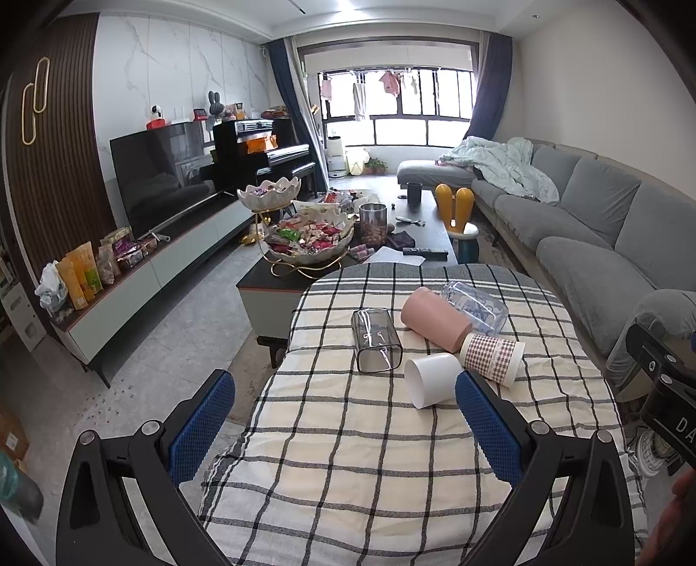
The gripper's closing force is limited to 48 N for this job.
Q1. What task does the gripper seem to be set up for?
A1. Picking up or sorting cups

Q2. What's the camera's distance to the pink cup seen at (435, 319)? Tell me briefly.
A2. Roughly 16.0 inches.

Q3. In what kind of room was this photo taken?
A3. It was taken in a living room.

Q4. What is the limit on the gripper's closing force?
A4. 48 N

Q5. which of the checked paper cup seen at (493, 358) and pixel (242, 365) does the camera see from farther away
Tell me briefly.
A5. Pixel (242, 365) is the more distant one.

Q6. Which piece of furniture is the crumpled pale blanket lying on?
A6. Sofa

